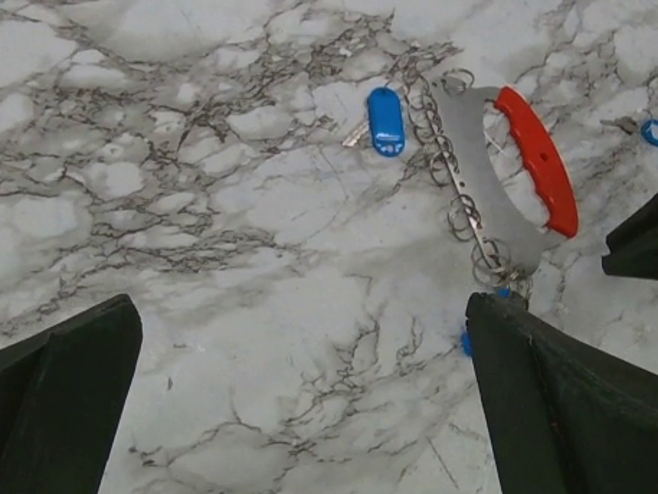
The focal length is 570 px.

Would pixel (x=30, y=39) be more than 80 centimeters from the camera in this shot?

No.

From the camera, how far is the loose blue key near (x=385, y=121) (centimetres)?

36.8

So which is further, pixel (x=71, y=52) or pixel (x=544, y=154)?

pixel (x=544, y=154)

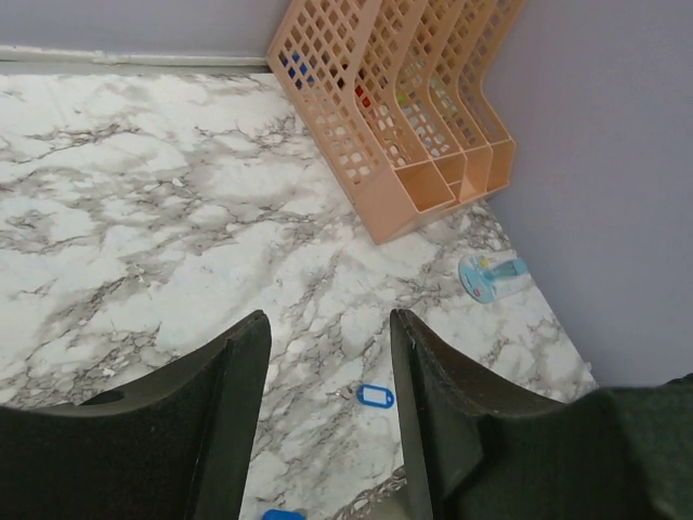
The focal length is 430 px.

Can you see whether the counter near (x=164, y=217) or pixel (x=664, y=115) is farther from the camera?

pixel (x=664, y=115)

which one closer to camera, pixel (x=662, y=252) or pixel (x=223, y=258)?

pixel (x=223, y=258)

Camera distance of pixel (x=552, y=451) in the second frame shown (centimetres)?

3.9

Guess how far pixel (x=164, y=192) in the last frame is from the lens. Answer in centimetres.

43.7

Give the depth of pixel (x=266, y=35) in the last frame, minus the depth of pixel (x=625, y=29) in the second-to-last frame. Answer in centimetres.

11.5

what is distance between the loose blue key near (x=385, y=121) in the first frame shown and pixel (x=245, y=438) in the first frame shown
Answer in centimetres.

21.1

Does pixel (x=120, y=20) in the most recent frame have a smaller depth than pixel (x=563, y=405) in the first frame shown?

No.

